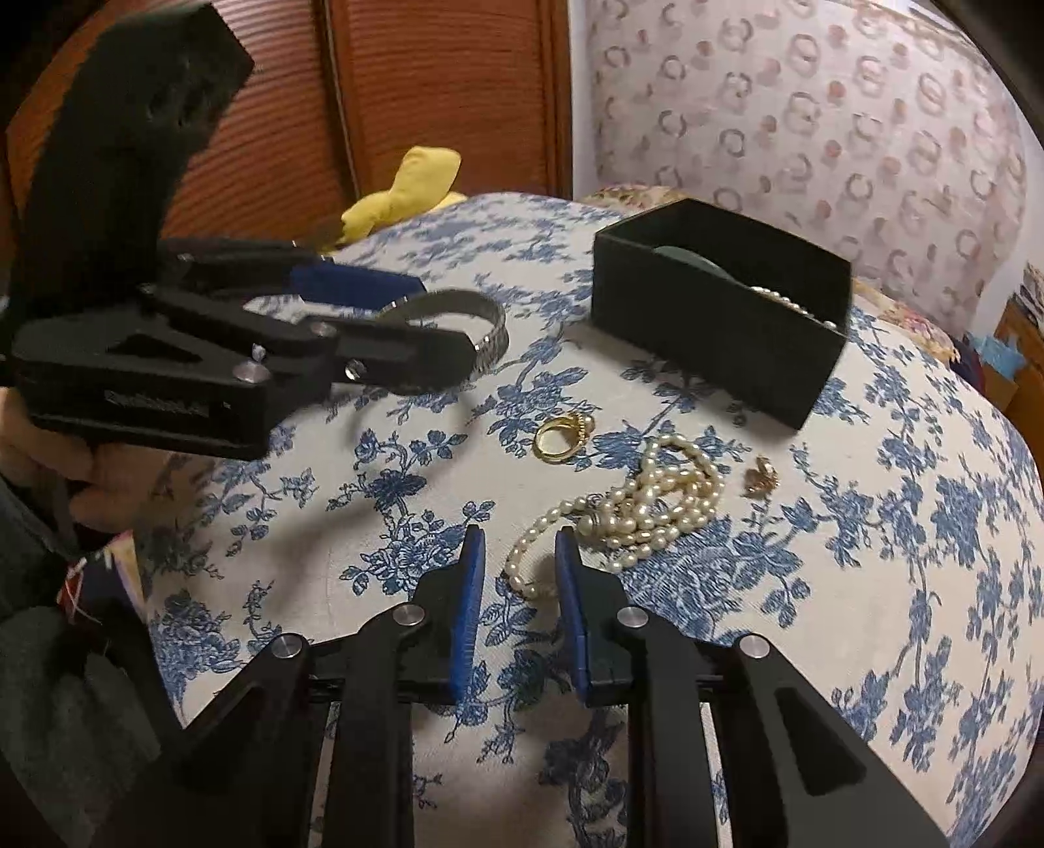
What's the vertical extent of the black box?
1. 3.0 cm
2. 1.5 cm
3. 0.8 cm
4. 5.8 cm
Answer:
4
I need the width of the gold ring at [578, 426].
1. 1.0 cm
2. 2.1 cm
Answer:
2
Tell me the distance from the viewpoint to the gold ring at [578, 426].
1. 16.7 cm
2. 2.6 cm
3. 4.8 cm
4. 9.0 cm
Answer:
1
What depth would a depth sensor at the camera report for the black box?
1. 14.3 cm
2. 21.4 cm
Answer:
1
